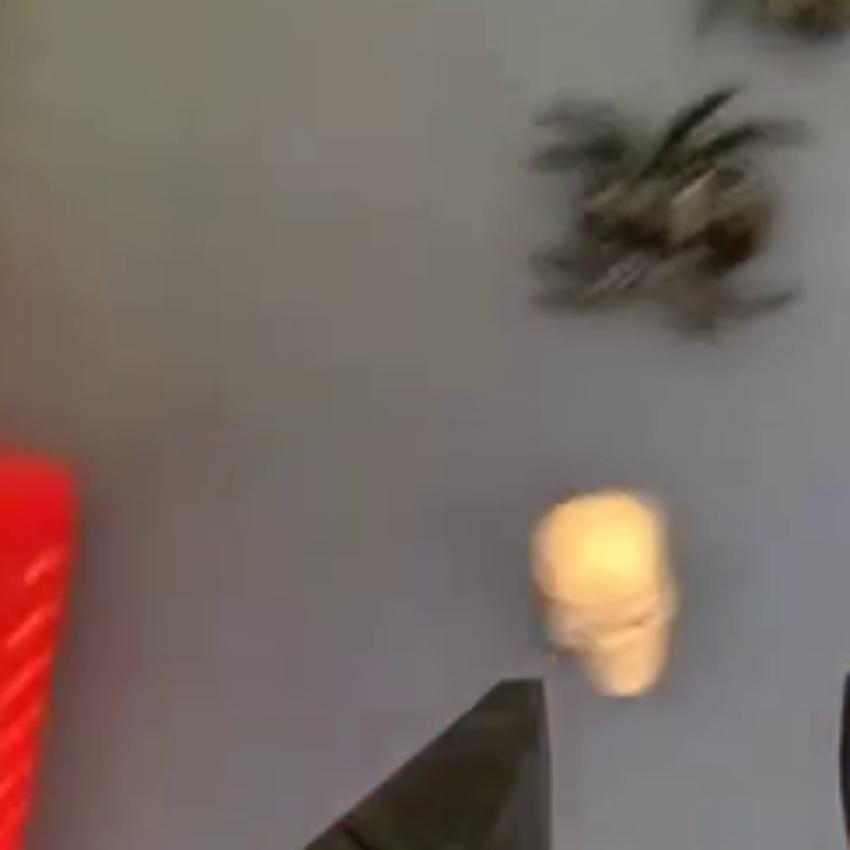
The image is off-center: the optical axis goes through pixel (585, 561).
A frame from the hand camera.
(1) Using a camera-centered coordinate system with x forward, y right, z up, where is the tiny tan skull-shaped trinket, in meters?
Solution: [0.135, 0.003, 0.002]
